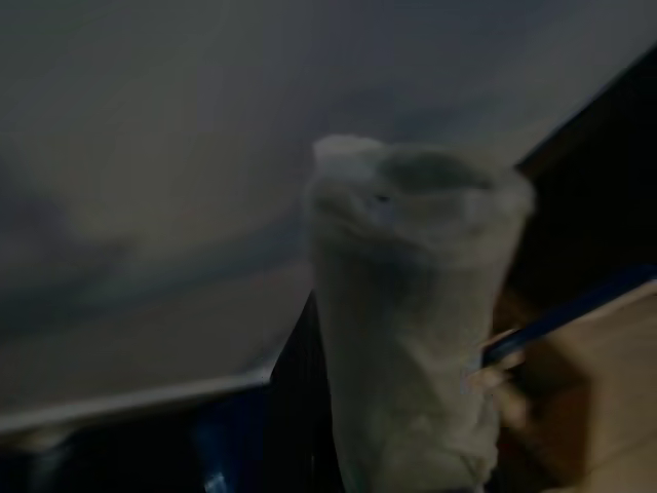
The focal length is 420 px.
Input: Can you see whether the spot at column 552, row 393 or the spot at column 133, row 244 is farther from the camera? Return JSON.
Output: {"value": "spot at column 552, row 393"}
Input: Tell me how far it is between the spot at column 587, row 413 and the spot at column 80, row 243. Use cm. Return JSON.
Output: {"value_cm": 91.6}
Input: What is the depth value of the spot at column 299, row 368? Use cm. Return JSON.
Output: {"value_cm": 6.9}
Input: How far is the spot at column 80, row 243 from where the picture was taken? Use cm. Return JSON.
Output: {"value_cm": 25.8}
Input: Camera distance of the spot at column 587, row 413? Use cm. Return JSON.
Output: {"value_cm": 81.5}
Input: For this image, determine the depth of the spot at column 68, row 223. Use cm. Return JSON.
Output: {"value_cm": 24.1}
